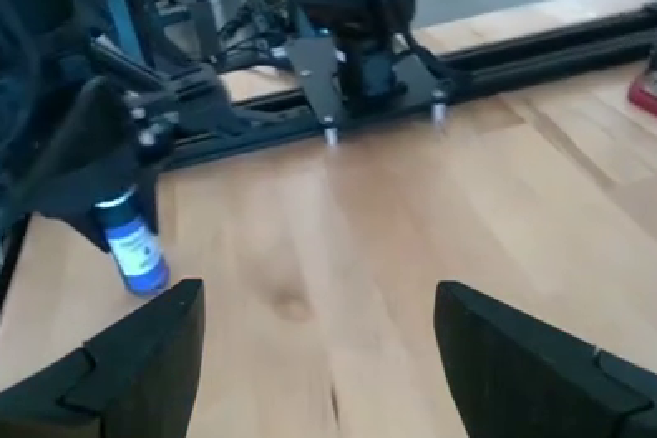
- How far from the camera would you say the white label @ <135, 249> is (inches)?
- 14.8 in
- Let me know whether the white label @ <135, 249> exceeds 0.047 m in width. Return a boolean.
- False
